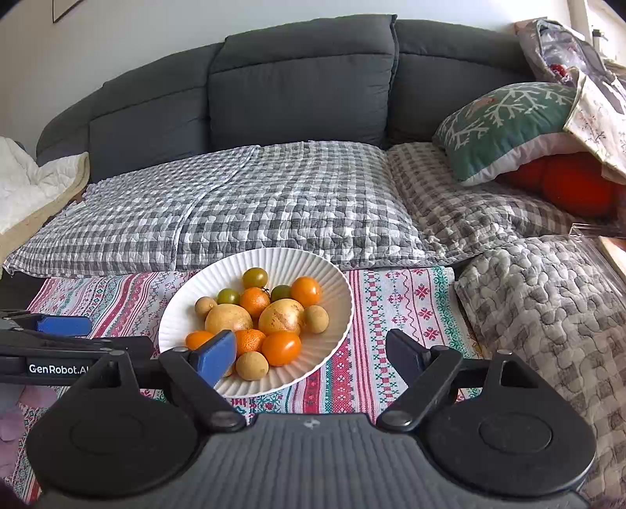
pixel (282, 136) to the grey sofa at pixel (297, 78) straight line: 18.0 centimetres
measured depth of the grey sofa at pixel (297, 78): 70.3 centimetres
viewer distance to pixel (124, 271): 43.5 centimetres
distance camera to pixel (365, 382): 25.4 centimetres
